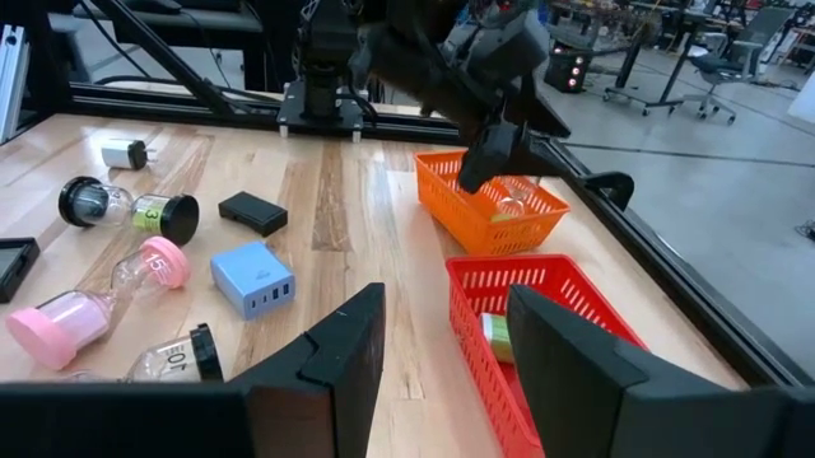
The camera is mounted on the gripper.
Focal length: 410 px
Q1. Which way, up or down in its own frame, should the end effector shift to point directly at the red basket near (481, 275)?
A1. down

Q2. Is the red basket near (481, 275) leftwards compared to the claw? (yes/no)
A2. no

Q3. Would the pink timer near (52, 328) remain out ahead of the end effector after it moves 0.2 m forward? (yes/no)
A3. no

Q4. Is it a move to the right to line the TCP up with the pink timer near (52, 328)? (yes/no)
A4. no

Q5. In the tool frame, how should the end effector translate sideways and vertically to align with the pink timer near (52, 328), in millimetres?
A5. left 225 mm; down 87 mm

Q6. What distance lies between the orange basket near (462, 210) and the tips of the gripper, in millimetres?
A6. about 308 mm

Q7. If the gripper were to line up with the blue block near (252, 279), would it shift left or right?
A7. left

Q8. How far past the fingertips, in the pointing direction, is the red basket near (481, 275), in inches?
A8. about 8.1 in

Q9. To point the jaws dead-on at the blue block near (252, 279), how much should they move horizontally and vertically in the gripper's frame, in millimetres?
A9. left 131 mm; down 92 mm

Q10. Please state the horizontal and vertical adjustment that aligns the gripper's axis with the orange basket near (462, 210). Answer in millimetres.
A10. right 43 mm; down 71 mm

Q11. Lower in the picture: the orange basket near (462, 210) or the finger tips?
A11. the finger tips

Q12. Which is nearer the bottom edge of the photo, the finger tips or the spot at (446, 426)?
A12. the spot at (446, 426)

